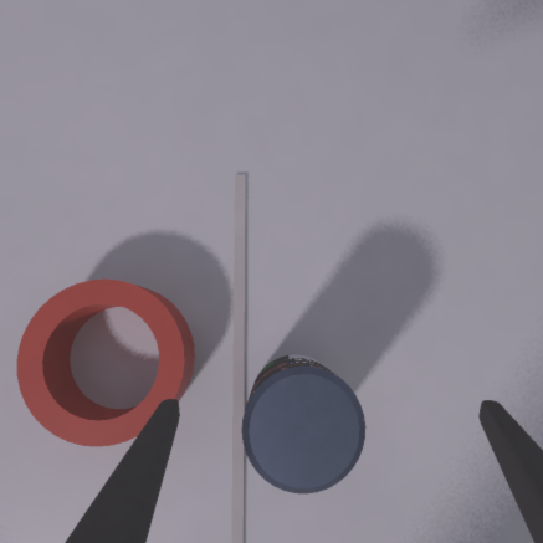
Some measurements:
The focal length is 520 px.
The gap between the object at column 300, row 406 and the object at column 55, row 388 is 0.046 metres.
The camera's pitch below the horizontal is 84°.
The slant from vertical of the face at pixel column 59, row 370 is 0°.
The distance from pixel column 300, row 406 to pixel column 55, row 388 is 0.182 metres.
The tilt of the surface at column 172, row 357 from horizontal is 0°.
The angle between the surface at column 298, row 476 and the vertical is 90°.
